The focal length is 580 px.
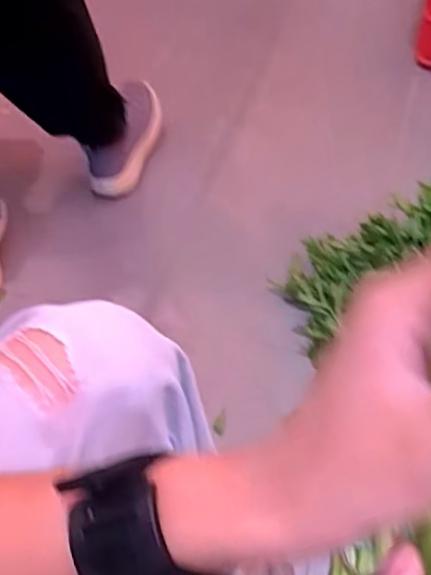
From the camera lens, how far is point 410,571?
7.46 inches

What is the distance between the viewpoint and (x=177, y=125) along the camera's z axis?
134.4cm

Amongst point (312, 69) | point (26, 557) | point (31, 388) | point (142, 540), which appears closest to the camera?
point (142, 540)

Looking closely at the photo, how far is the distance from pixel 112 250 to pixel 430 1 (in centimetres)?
86.2

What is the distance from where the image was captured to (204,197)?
46.51 inches

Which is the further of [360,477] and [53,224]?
[53,224]

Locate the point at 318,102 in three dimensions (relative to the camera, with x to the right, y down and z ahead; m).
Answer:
(0.235, -0.414, 1.331)

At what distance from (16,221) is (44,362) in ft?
2.827

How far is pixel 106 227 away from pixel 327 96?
58.0 centimetres

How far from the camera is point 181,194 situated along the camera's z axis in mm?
1170

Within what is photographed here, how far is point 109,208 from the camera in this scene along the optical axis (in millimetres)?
1171

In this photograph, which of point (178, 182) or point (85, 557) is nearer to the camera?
point (85, 557)

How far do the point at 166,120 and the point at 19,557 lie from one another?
3.929ft

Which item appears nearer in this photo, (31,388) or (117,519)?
(117,519)

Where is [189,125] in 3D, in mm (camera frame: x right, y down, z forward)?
(-54, -360, 1344)

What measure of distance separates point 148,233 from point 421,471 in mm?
1064

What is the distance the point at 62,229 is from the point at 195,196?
0.265 metres

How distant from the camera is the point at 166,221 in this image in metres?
1.179

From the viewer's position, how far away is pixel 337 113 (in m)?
1.349

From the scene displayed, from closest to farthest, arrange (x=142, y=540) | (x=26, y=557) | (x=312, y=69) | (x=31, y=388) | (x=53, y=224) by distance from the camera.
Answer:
(x=142, y=540)
(x=26, y=557)
(x=31, y=388)
(x=53, y=224)
(x=312, y=69)

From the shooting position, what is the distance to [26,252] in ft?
3.864

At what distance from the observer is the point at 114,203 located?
1.165m

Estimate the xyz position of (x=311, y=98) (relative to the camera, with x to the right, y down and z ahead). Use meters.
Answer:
(0.219, -0.424, 1.334)
